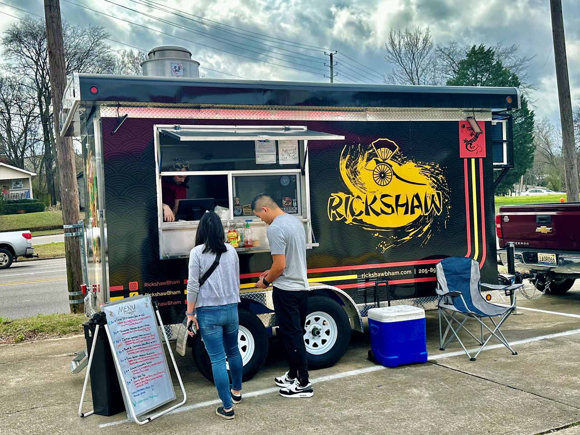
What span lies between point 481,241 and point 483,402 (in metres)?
2.49

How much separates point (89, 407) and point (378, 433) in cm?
247

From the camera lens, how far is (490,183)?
660 cm

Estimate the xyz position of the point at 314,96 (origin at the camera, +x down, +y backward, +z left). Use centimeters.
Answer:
(-126, -588, -26)

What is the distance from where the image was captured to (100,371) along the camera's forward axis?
462 cm

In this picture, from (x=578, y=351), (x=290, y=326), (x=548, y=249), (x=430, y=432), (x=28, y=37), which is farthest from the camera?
(x=28, y=37)

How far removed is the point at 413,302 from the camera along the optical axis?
20.7ft

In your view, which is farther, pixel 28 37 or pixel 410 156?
pixel 28 37

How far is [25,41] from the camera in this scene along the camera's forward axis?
38.7m

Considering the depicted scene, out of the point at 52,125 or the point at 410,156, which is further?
the point at 52,125

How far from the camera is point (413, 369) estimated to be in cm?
551

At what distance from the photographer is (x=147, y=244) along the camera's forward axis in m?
5.30

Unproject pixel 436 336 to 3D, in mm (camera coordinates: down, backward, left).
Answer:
(1431, -6781, -1759)

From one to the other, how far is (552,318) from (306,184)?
417 centimetres

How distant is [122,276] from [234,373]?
4.73 ft

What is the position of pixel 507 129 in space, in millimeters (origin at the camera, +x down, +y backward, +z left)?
(-1044, -6707, -2586)

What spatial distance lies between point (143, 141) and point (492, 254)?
419 centimetres

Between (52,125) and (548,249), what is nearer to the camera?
(548,249)

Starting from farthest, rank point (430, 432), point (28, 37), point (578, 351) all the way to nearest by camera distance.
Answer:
point (28, 37), point (578, 351), point (430, 432)

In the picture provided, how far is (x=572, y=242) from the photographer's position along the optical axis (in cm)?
783

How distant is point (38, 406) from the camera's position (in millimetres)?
4879

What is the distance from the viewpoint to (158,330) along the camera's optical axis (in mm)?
4980

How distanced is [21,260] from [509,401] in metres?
19.3
